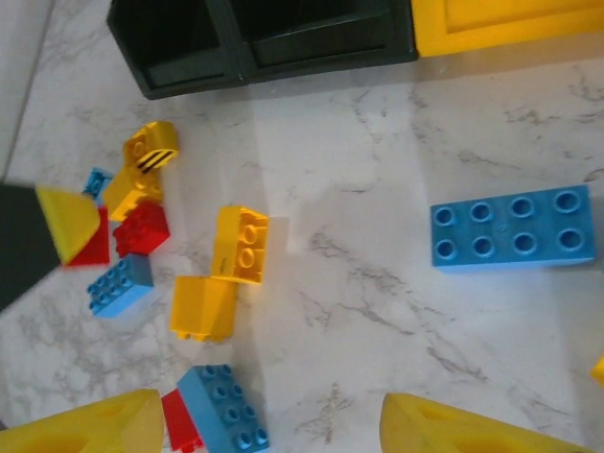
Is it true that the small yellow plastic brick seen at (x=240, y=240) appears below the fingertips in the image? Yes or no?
No.
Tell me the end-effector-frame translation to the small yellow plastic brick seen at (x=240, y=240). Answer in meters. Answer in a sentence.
In the tool frame, the offset from the fingertips to the small yellow plastic brick seen at (x=240, y=240) is 0.021 meters left, 0.033 meters down and 0.178 meters forward.
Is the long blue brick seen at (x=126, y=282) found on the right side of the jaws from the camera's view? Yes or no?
No.
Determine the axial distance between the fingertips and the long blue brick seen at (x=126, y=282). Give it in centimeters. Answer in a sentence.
Only counting the approach direction, the long blue brick seen at (x=126, y=282) is forward of the fingertip plane by 22.5 centimeters.
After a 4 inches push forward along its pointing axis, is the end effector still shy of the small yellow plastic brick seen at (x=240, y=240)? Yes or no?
Yes.
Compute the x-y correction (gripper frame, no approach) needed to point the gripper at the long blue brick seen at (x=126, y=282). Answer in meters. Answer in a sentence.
In gripper coordinates, pointing the fingers straight at the long blue brick seen at (x=126, y=282) calls for a shift of 0.120 meters left and 0.089 meters down.
